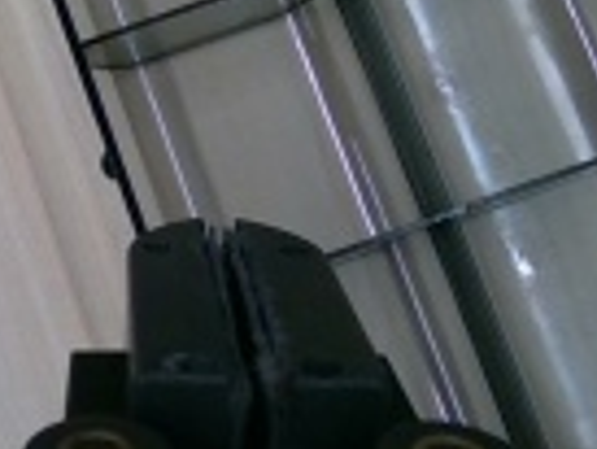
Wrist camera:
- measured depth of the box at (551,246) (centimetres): 23
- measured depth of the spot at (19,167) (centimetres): 22
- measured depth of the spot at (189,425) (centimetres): 7
